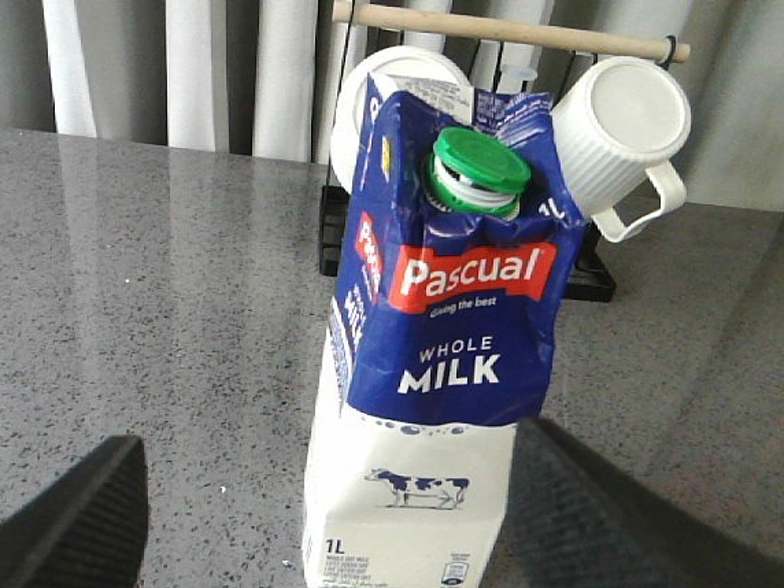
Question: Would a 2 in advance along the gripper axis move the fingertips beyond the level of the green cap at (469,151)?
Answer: no

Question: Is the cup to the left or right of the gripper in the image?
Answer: right

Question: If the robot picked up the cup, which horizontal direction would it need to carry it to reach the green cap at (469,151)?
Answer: left

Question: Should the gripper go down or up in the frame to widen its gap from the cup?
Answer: down

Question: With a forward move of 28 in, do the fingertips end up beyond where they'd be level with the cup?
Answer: yes

